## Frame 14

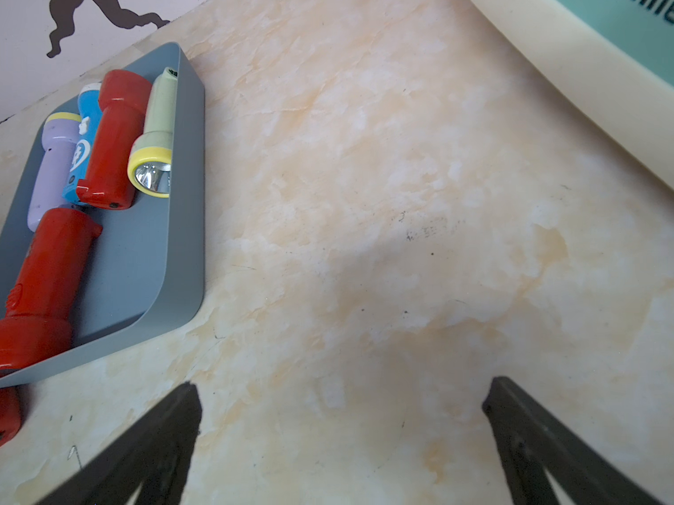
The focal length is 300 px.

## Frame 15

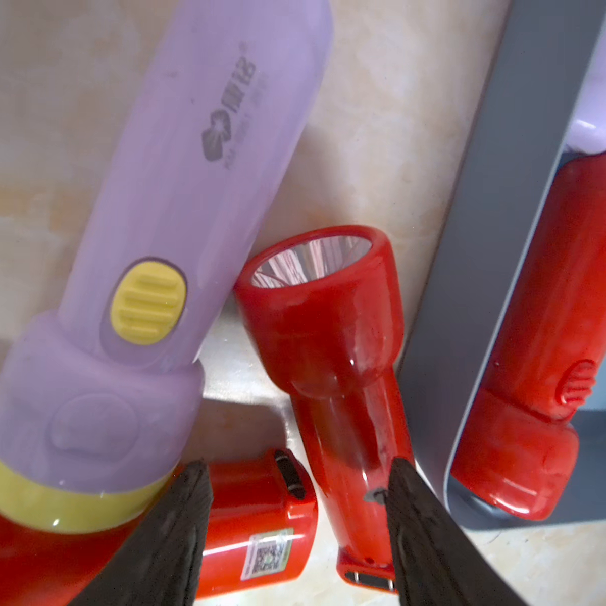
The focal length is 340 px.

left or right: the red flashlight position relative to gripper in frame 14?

Left

